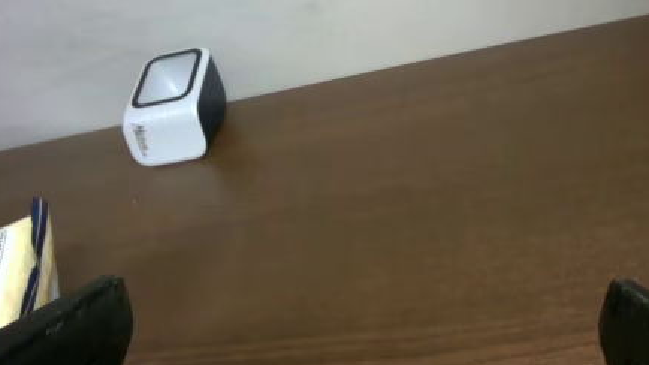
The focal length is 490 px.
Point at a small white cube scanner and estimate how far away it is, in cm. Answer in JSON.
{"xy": [174, 117], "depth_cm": 51.1}
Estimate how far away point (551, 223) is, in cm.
33.1
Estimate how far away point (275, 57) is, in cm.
62.1
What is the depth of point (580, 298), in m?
0.276
